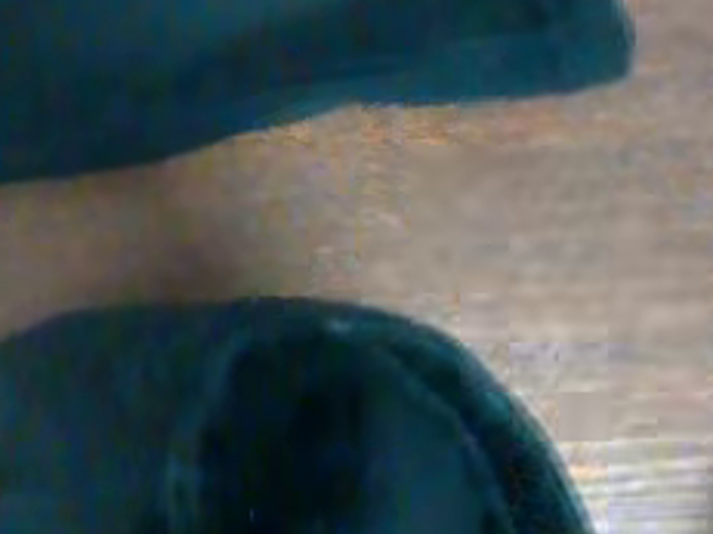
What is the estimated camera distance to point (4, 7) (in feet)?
0.672

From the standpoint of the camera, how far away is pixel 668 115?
22.9 cm

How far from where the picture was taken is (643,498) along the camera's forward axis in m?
0.219

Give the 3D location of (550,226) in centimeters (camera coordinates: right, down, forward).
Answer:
(4.0, -0.9, 22.3)

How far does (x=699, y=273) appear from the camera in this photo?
22.6 cm

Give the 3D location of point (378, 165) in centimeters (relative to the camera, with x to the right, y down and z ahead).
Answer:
(0.4, -2.2, 21.9)

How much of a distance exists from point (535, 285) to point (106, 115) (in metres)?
0.098

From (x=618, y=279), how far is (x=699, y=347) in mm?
21

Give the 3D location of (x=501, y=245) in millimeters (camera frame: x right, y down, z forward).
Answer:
(30, -5, 221)

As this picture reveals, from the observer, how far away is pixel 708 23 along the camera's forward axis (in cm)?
23.2

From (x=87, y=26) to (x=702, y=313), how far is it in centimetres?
14.4

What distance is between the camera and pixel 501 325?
21.9 centimetres

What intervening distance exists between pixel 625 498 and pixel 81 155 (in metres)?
0.133

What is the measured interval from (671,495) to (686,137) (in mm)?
76

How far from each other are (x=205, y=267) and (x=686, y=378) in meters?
0.103

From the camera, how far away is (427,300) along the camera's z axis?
0.713 feet

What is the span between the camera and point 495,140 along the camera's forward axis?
0.732 feet

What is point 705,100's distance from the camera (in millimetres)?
230
